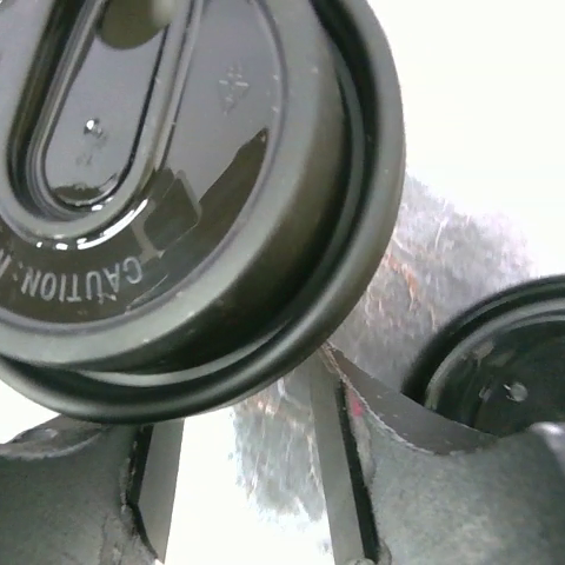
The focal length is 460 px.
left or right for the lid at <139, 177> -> Left.
